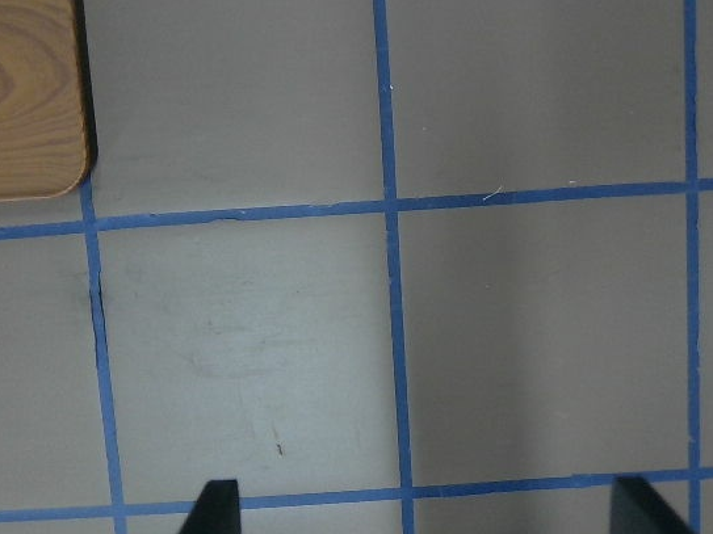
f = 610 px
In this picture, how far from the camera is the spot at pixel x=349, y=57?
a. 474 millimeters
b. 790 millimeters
a
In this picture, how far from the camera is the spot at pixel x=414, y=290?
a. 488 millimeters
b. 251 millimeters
a
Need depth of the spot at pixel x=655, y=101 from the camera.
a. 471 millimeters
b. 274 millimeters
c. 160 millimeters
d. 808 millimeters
a
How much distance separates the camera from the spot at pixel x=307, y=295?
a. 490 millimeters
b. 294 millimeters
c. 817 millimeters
a
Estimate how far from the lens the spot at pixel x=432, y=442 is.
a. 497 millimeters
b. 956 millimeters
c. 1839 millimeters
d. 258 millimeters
a
